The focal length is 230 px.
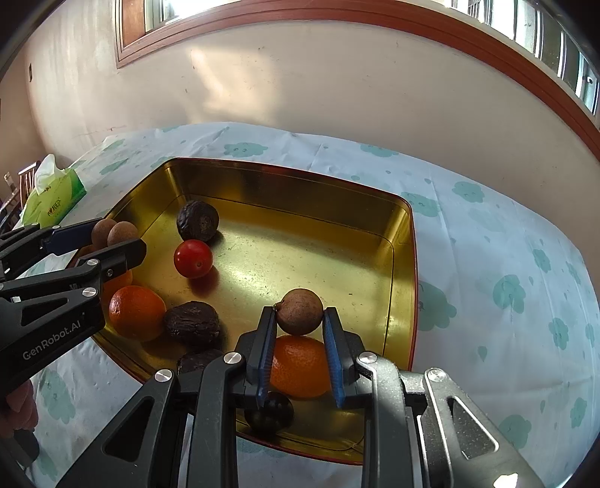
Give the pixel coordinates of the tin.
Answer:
(403, 262)

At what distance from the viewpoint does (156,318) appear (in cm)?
12.1

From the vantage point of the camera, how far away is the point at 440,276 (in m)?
0.176

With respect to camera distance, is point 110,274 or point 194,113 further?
point 194,113

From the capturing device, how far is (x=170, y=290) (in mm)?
161

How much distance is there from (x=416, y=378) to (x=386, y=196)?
0.135 meters

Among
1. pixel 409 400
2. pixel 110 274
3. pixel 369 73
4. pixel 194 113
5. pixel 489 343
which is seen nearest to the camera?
pixel 409 400

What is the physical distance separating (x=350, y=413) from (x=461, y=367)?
90 millimetres

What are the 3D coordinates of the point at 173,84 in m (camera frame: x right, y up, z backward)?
(-0.345, 0.469, -0.437)

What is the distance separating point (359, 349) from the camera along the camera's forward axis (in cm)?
8.3

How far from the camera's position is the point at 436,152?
37.5 centimetres

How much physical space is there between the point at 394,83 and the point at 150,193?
1.411ft

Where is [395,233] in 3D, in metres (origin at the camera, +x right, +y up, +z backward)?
(0.081, 0.018, -0.182)

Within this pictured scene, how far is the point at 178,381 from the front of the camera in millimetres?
65

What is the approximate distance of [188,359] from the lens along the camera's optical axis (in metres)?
0.113

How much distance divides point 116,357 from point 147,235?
14.6cm

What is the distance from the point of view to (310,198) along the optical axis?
195 millimetres

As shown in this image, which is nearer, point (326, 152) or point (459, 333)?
point (459, 333)
